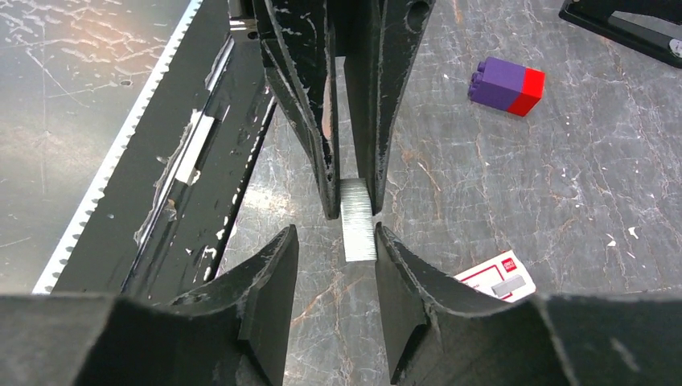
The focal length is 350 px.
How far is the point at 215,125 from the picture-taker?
33.2 cm

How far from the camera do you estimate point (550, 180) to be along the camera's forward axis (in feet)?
1.076

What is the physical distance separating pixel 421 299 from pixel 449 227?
24.8 cm

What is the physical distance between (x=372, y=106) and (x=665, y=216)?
0.355 meters

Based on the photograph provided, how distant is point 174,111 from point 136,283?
0.527ft

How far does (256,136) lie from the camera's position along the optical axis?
33.0 centimetres

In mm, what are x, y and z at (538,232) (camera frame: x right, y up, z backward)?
(178, -34, -310)

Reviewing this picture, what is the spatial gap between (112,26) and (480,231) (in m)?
0.425

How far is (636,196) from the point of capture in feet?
1.071

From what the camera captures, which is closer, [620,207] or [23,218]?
[23,218]

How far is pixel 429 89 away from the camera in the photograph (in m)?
0.359

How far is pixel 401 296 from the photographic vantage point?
85mm

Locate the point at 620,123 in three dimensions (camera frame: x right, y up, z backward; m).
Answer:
(0.290, 0.073, -0.355)

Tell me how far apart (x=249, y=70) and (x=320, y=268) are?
21.3cm

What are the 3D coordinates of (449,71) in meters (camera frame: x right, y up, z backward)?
(0.117, 0.130, -0.368)

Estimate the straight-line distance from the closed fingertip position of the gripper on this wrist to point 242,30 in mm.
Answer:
102

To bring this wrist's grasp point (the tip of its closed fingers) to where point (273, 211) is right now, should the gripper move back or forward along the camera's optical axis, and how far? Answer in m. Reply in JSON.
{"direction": "forward", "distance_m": 0.156}

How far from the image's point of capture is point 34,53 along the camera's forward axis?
0.347 meters

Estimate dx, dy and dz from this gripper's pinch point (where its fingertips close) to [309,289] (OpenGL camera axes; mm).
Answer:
(-23, -61, -134)

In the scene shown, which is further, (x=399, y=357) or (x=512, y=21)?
(x=512, y=21)

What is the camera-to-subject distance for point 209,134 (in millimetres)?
328

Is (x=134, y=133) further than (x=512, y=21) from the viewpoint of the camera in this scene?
No

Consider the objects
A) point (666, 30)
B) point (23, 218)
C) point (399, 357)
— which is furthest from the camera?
point (666, 30)

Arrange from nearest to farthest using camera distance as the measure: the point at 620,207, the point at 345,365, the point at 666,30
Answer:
the point at 345,365 < the point at 620,207 < the point at 666,30

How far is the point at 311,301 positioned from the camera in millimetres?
280

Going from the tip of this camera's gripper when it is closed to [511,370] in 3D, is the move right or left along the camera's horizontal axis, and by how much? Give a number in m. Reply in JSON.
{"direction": "right", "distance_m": 0.021}

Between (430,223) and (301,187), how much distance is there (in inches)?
4.68
